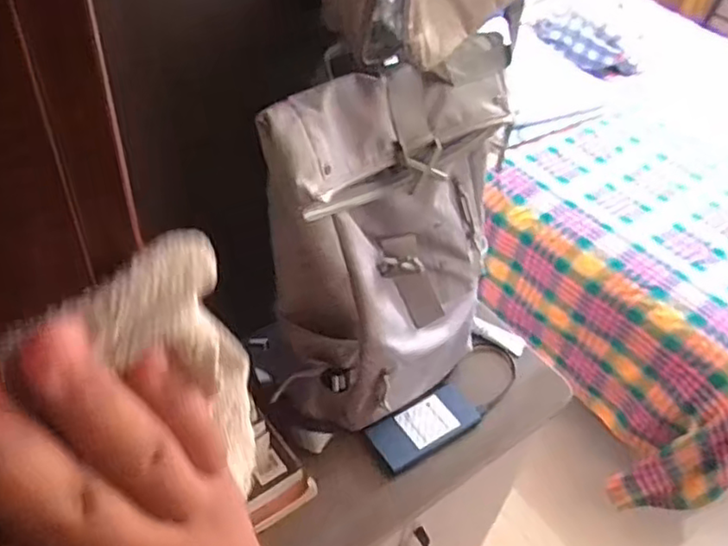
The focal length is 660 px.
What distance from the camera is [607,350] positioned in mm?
1756

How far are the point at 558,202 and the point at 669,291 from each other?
38.0 cm

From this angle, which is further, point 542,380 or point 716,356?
point 716,356

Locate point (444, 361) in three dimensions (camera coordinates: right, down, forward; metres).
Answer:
(0.111, 0.123, 0.918)

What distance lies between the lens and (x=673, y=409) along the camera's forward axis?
164.4 centimetres

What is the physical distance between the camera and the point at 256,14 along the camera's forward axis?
2.341 ft

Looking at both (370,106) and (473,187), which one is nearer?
(370,106)

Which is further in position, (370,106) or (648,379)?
(648,379)

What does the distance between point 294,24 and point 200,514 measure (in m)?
0.635

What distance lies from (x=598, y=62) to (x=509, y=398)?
2.132 m

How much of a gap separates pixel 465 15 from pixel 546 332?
4.489ft

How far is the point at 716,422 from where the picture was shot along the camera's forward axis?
5.052 feet

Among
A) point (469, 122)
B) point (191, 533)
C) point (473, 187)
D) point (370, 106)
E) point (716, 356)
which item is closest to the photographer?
point (191, 533)

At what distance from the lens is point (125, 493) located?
0.182 metres

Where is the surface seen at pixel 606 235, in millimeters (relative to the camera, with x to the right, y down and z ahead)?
(653, -101, 1794)

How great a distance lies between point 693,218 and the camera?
6.367ft

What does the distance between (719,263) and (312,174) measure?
1516mm

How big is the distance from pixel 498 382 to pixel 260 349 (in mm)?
358

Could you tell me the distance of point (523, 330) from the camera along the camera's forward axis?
6.505 feet

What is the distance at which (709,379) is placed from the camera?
1526mm

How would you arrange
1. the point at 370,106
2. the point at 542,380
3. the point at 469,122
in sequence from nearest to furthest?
the point at 370,106 < the point at 469,122 < the point at 542,380

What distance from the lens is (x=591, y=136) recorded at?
2.204 m

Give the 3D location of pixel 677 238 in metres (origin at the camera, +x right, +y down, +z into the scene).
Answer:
(0.864, -0.094, 1.841)
